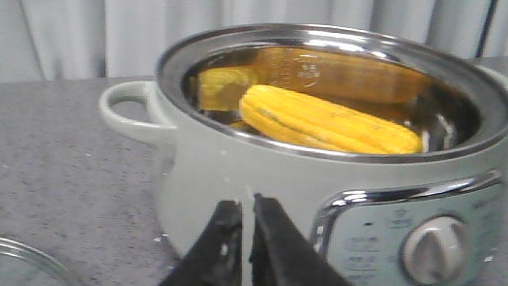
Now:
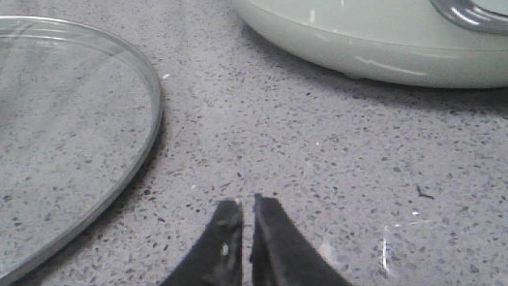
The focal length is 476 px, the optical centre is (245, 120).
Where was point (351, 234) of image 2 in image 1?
out of view
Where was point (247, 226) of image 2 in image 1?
moved
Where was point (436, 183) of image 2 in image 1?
out of view
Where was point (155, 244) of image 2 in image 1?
out of view
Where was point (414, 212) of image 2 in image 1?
out of view
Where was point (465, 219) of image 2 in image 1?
out of view
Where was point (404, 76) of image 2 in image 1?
out of view
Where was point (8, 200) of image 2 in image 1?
out of view
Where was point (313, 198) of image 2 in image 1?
out of view
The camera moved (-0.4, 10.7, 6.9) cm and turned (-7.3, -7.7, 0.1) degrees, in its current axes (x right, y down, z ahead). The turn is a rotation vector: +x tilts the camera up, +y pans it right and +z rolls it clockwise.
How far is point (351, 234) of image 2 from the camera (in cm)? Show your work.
In image 1: out of view, so can't triangulate
Estimated depth ~ 17.7 cm
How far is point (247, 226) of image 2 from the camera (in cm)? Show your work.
In image 1: it moved, so can't triangulate
Estimated depth ~ 11.2 cm
